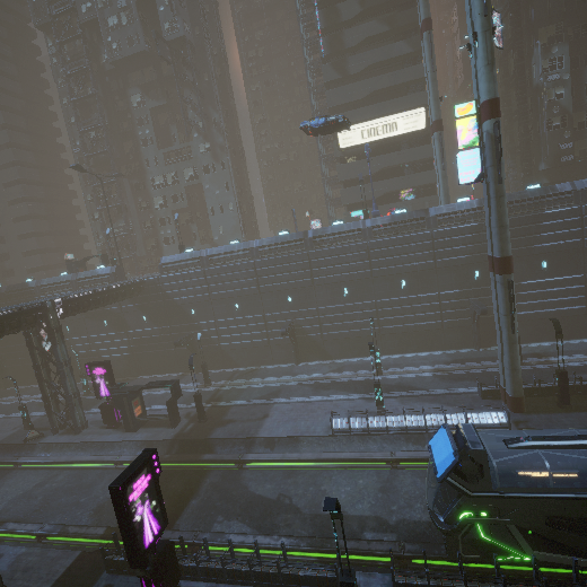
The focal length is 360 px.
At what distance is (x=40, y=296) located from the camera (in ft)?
151

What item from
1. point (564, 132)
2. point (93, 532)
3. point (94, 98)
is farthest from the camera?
point (94, 98)

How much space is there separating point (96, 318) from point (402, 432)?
38694 mm

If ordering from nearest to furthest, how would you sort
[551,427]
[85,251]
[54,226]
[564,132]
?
[551,427], [564,132], [54,226], [85,251]

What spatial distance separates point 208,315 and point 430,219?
2562cm

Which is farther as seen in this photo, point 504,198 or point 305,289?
point 305,289

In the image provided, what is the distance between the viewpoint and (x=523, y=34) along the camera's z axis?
1658 inches

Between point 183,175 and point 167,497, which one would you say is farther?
point 183,175

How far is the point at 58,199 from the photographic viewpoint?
68173 mm

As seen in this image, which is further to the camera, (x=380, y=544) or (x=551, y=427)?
(x=551, y=427)

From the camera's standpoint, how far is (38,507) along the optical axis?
2346cm

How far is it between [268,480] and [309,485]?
2810 millimetres

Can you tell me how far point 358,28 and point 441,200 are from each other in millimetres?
23984

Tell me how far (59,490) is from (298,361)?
23472mm

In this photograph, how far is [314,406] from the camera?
29142 mm

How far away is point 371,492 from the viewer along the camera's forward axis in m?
20.3

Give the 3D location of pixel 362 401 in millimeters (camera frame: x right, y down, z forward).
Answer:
(5424, 8535, 28791)

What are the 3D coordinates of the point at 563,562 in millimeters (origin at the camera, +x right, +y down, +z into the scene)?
(9764, 9764, 13489)

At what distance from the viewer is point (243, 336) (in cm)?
4071

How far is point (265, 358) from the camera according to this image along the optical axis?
134 feet

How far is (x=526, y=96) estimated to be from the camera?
4202 cm

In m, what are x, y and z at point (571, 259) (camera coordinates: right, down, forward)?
(24.55, -3.04, 33.07)

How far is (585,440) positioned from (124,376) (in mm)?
45587
